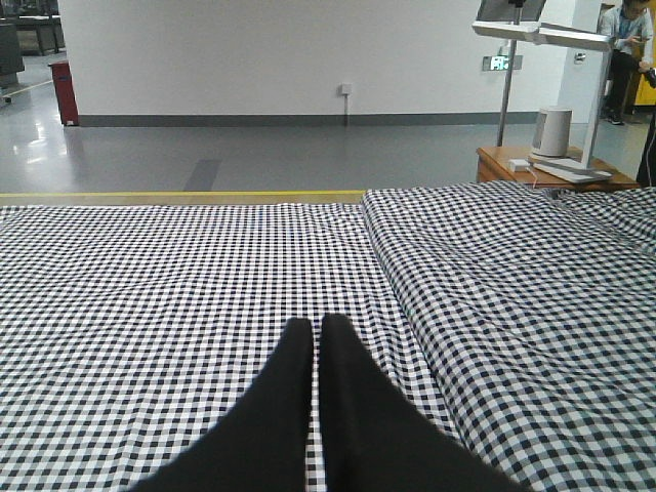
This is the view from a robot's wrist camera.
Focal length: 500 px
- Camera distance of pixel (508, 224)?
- 113.5 centimeters
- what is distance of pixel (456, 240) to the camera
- 111.6 centimeters
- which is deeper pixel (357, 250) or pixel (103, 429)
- pixel (357, 250)
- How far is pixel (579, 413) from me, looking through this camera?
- 60.1 centimeters
